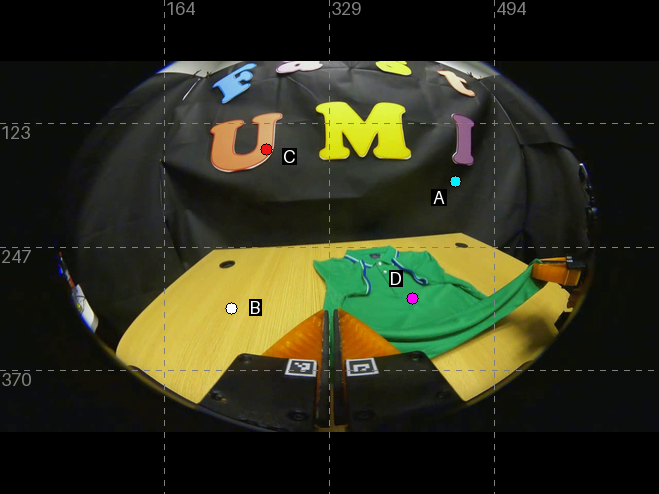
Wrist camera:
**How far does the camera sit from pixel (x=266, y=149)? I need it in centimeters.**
49.1 cm.

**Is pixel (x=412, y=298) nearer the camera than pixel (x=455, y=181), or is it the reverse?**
Pixel (x=412, y=298).

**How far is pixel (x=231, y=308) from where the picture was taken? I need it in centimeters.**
25.5 cm.

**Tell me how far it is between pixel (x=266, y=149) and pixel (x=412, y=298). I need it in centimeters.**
70.4 cm.

